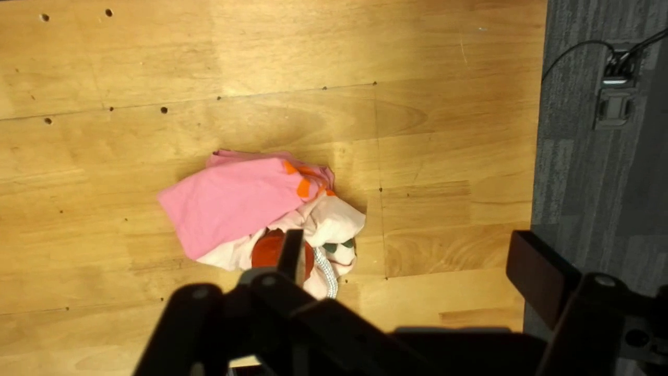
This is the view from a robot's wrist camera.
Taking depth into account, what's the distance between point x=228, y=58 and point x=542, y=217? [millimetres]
1481
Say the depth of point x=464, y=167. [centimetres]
56.0
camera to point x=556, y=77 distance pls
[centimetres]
140.0
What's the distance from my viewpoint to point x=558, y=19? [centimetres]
133.9
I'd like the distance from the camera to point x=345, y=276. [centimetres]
61.3
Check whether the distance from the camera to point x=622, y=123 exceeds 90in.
no
